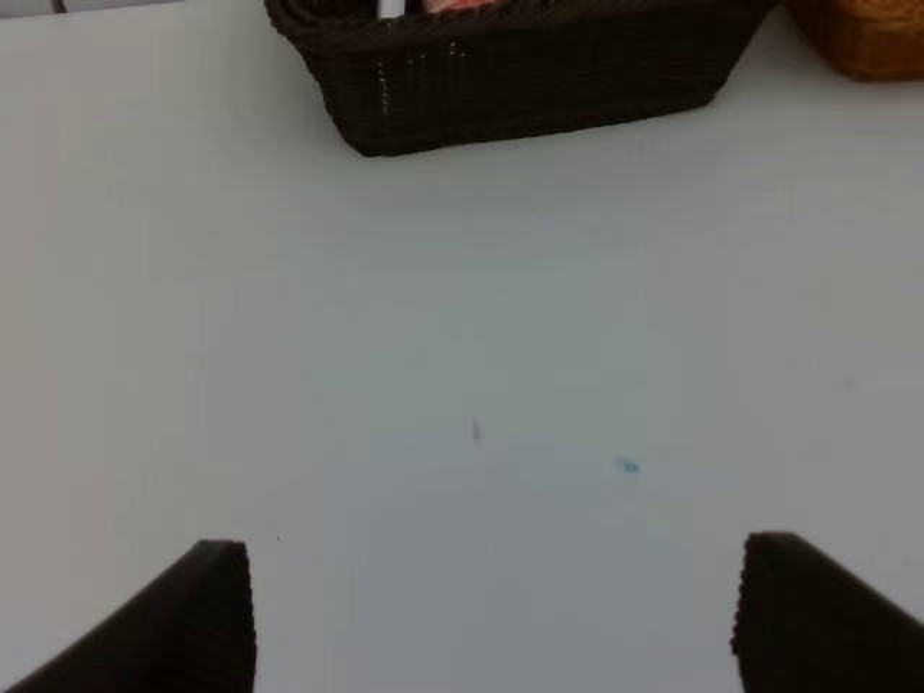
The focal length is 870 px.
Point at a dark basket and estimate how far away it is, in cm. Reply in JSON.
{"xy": [511, 68], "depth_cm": 48.7}
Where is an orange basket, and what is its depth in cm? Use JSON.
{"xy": [871, 39], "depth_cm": 53.7}
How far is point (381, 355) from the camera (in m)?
0.45
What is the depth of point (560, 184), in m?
0.53
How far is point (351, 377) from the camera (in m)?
0.44
